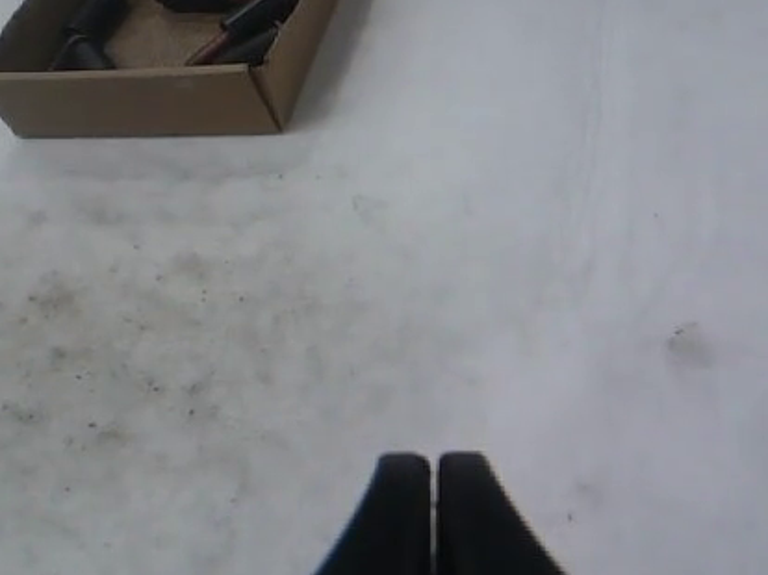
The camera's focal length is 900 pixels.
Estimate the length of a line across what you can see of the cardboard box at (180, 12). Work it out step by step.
Physical size ≈ 16.8 cm
Edges: (9, 19), (332, 7)
Size in the image = sqrt((332 - 9)^2 + (19 - 7)^2) = 323 px
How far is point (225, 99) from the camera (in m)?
0.415
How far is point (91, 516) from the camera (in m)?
0.319
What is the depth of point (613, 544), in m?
0.275
